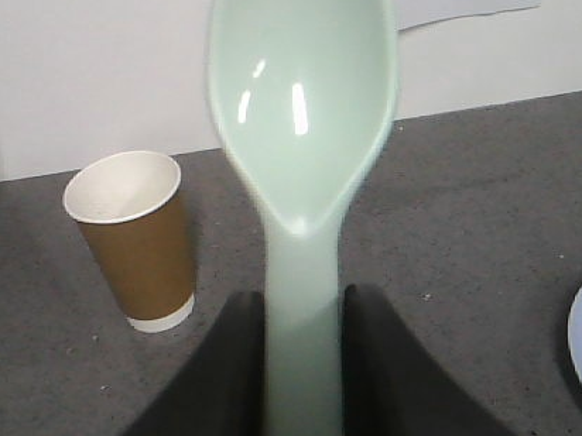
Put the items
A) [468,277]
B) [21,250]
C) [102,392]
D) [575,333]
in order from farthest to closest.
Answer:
[21,250]
[468,277]
[102,392]
[575,333]

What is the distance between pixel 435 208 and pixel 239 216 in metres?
0.19

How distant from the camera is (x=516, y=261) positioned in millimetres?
595

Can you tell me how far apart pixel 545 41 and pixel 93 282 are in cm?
53.2

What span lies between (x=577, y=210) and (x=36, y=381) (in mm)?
482

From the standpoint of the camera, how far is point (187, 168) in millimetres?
766

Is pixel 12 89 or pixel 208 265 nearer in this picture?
pixel 208 265

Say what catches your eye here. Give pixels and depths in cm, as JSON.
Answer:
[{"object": "spoon", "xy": [304, 64], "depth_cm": 13.1}]

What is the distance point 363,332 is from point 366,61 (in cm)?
5.6

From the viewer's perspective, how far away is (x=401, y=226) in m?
0.65

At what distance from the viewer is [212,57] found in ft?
0.43

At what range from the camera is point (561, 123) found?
29.39 inches

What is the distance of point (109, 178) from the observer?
0.56 meters

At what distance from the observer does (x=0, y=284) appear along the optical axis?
2.138 ft

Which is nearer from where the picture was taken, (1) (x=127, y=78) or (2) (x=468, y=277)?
(2) (x=468, y=277)

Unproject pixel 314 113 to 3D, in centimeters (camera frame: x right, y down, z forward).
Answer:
(0.4, -1.9, 12.7)

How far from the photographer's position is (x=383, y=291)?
0.59 metres

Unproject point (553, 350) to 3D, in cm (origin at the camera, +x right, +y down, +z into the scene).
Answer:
(19.1, 9.6, 51.9)
